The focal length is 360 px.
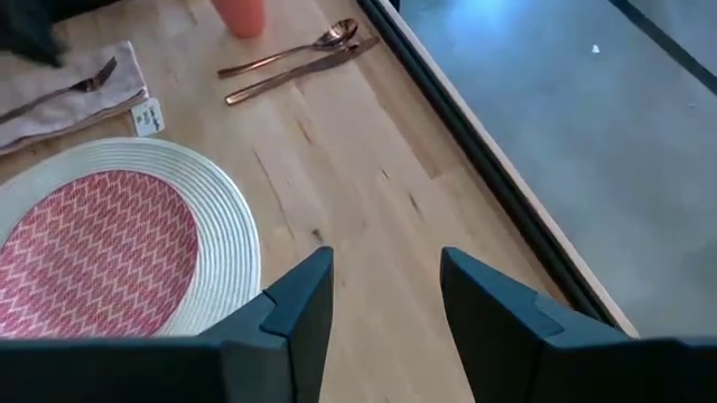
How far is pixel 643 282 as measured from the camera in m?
1.175

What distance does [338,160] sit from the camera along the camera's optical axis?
44.7 cm

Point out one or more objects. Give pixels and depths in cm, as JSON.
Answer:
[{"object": "gold fork", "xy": [96, 76], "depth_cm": 49.3}]

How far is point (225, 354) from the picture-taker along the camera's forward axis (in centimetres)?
3.5

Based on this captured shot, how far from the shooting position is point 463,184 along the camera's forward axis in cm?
43.4

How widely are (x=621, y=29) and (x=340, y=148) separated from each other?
1.780 metres

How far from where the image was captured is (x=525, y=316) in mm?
66

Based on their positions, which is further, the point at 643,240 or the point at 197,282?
the point at 643,240

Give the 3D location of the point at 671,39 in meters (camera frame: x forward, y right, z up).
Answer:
(1.564, 1.350, 0.707)

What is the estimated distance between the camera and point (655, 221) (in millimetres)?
1254

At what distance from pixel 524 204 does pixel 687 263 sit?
1207 millimetres

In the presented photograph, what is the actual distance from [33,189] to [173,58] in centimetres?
24.0

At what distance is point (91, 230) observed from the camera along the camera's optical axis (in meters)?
0.403

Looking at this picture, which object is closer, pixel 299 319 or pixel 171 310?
pixel 299 319

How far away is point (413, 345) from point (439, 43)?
4.988 ft

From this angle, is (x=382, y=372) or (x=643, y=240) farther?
(x=643, y=240)

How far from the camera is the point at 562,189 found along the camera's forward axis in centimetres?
131.0

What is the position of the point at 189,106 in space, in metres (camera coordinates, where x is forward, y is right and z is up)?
(0.479, -0.224, 0.127)
